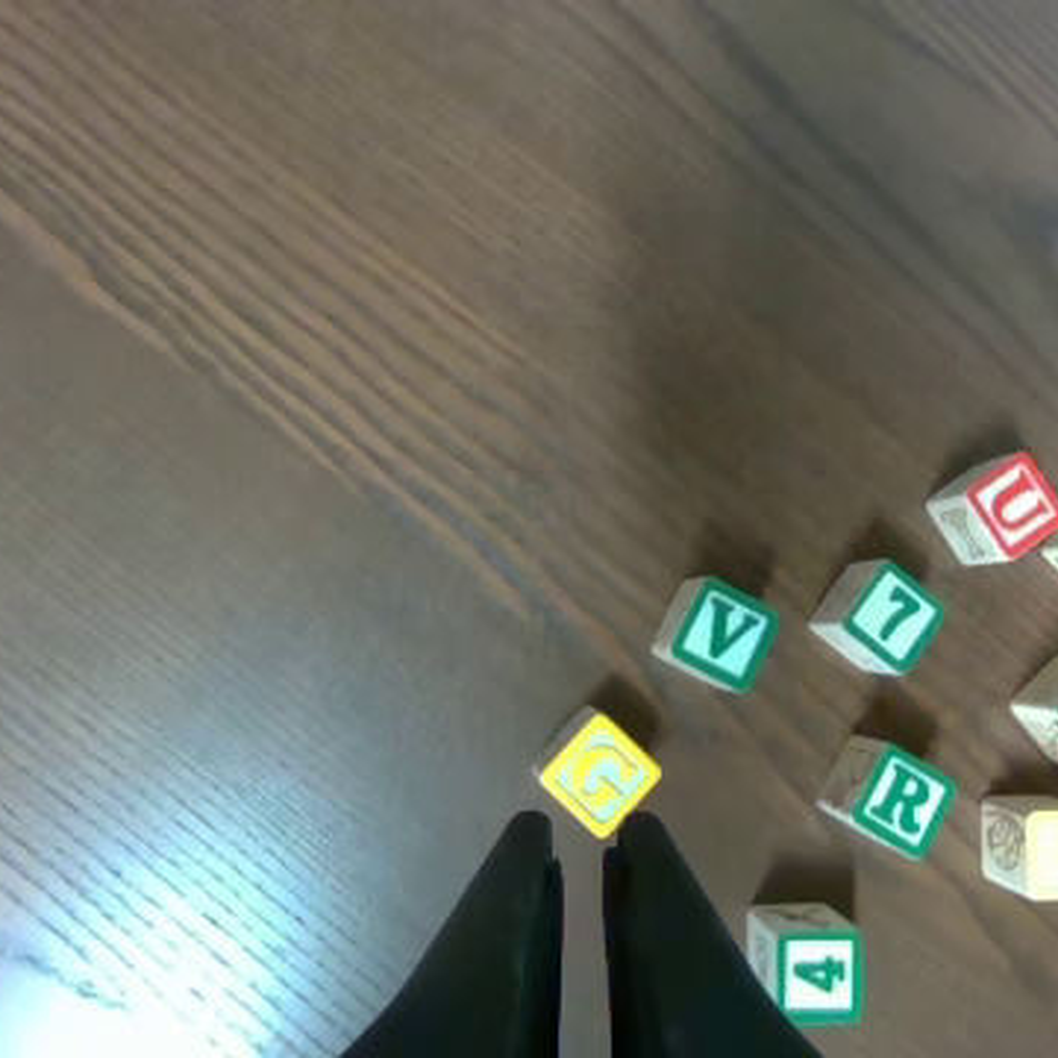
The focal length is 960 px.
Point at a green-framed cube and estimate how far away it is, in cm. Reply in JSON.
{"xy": [877, 618], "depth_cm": 32.9}
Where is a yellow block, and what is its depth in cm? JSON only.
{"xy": [603, 774], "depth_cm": 31.1}
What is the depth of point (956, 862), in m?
0.355
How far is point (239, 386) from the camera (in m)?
0.337
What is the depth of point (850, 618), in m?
0.327
